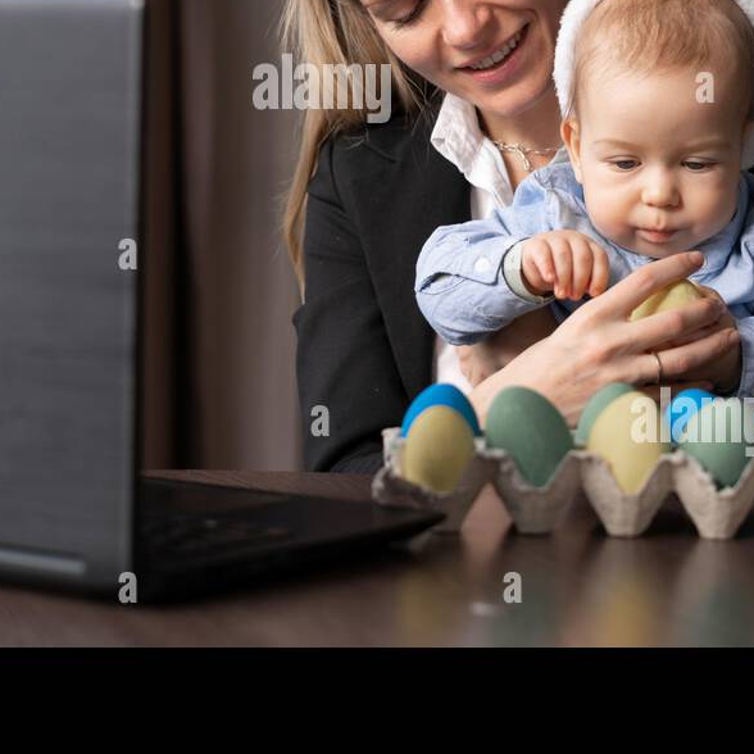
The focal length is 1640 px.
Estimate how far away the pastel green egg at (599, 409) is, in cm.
89.2
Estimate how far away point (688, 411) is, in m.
0.895
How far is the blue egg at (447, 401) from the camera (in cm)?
88.2
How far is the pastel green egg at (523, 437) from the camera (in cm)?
86.3
